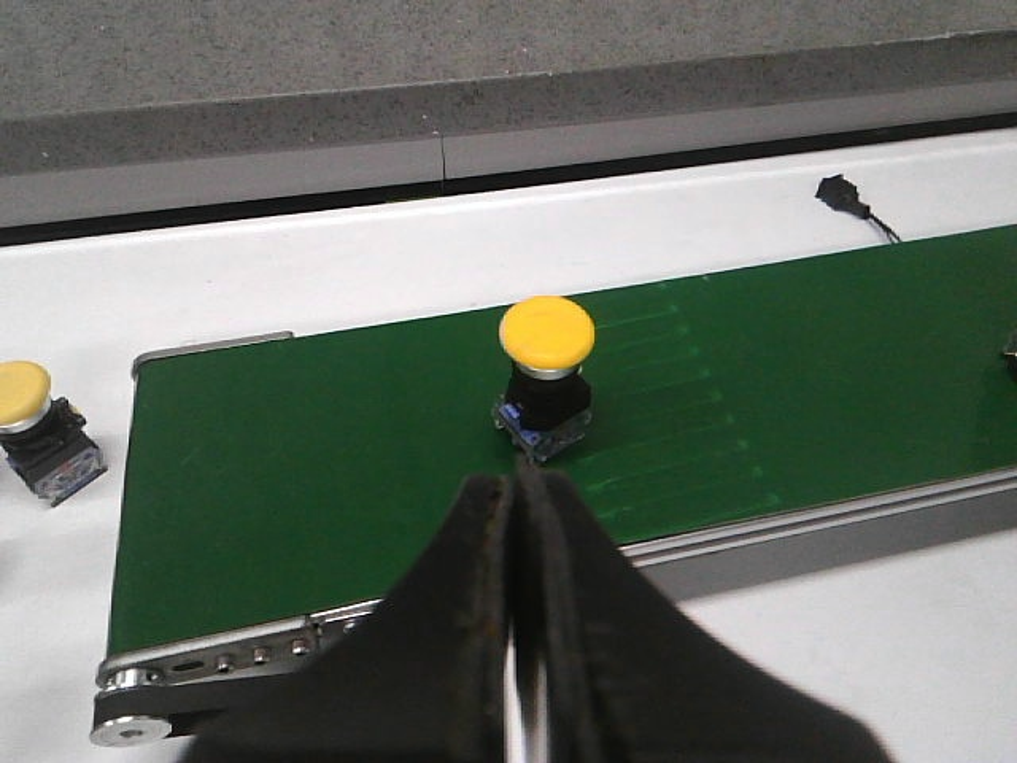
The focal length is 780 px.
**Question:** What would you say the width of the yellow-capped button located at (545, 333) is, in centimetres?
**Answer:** The yellow-capped button located at (545, 333) is approximately 3.7 cm in width.

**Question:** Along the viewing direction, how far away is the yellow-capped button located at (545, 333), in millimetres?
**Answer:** The camera is separated from the yellow-capped button located at (545, 333) by 304 mm.

